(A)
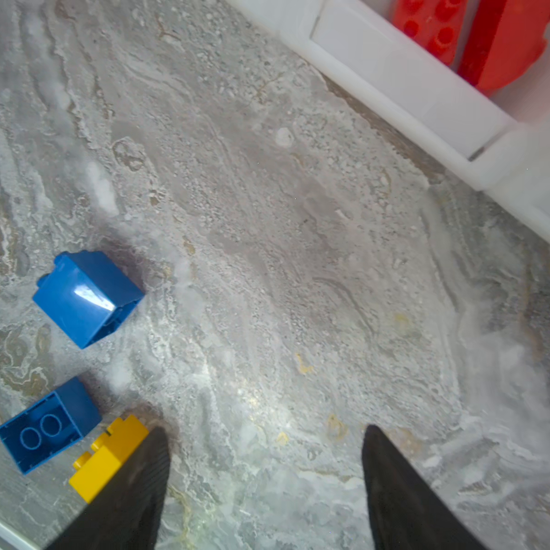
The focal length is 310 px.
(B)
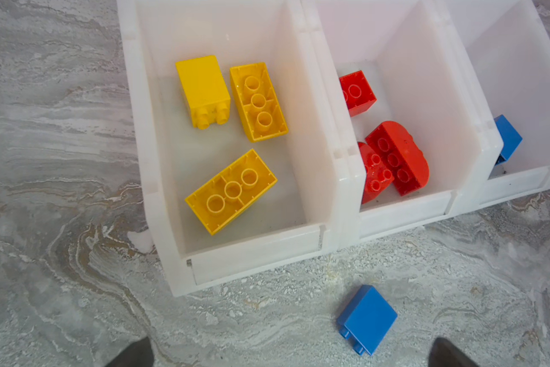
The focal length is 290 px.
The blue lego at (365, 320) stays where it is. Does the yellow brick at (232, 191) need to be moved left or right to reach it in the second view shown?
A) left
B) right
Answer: B
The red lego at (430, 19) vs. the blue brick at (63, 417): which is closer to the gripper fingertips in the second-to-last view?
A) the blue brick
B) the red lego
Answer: A
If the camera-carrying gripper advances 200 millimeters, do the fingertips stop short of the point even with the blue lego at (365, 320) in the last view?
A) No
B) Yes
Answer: A
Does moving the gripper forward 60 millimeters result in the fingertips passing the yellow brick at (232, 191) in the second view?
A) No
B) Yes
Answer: A
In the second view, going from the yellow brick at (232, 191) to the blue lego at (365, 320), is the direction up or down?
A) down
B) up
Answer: A
